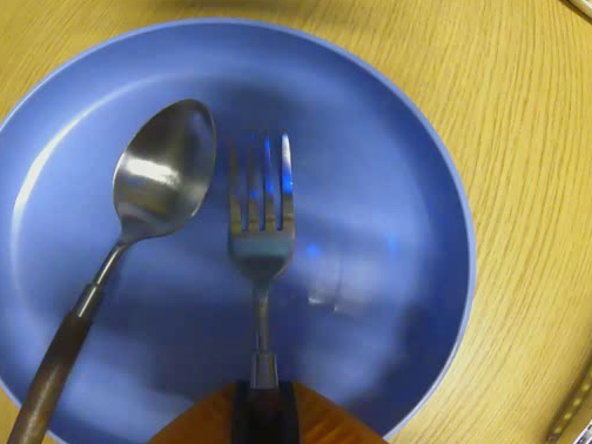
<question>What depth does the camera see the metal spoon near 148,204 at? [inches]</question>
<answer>The depth is 5.6 inches.</answer>
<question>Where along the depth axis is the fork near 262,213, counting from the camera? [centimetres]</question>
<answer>The fork near 262,213 sits about 14.6 centimetres away.</answer>
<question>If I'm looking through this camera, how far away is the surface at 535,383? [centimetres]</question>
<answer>15.8 centimetres, roughly.</answer>
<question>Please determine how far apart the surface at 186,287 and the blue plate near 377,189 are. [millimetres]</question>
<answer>I get 92 millimetres.</answer>
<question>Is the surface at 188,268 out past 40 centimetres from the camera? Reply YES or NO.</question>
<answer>NO.</answer>
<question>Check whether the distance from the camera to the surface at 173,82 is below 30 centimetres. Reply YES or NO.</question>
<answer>YES.</answer>
